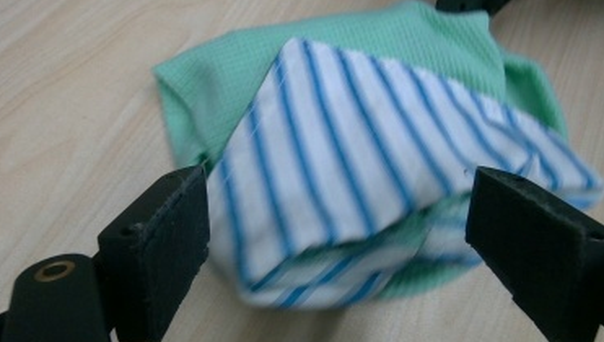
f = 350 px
Which of the spot at x=30, y=303 and the folded striped cloth at x=368, y=155 is at the front, depth-wise?
=> spot at x=30, y=303
Say how far the spot at x=292, y=88 is from the spot at x=30, y=303. (Unit: millimetres) Just the number.
=> 107
What's the distance to the spot at x=292, y=88 from the camera position in millimetres? Just the number.
=> 140
